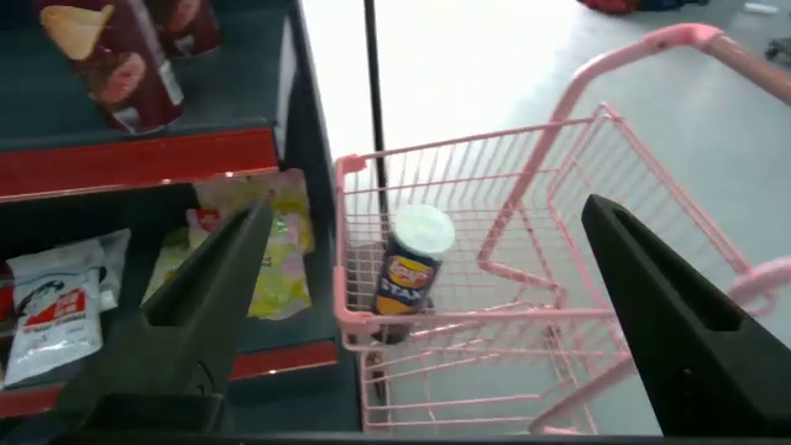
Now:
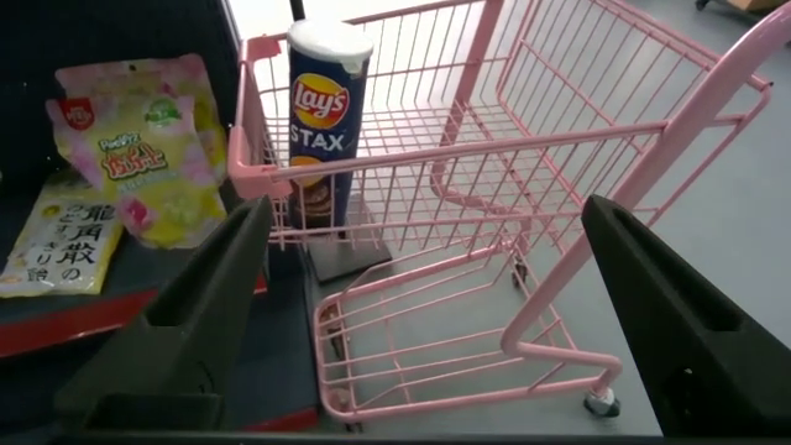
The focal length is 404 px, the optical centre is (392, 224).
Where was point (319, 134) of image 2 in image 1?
[405, 289]
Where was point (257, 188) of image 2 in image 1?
[355, 328]
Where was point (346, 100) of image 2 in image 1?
[430, 273]
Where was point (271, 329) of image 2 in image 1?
[323, 371]
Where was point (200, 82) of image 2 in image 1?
[299, 189]
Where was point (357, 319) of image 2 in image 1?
[400, 368]
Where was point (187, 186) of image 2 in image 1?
[283, 278]
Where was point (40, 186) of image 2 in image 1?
[158, 246]
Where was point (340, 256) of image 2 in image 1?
hidden
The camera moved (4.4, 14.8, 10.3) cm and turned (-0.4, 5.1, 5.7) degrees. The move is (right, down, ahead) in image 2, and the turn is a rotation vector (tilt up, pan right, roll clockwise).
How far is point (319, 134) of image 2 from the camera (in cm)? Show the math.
In image 1: (405, 289)
Lens distortion: small
Corrected for the turn = (405, 289) rotated by (0.4, -5.1, -5.7) degrees = (375, 286)
Disparity in y = 286 − 134 = 152 px
Pixels from centre = 286 − 224 = 62 px
Depth = (focal length × move down − pixels from centre × move ahead) / disparity = (404 × 14.8 − 62 × 10.3) / 152 = (5979.2 − 638.6) / 152 = 5340.6 / 152 = 35.1 cm
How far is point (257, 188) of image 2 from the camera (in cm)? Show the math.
In image 1: (355, 328)
Lens distortion: small
Corrected for the turn = (355, 328) rotated by (0.4, -5.1, -5.7) degrees = (329, 331)
Disparity in y = 331 − 188 = 143 px
Pixels from centre = 331 − 224 = 107 px
Depth = (focal length × move down − pixels from centre × move ahead) / disparity = (404 × 14.8 − 107 × 10.3) / 143 = (5979.2 − 1102.1) / 143 = 4877.1 / 143 = 34.1 cm
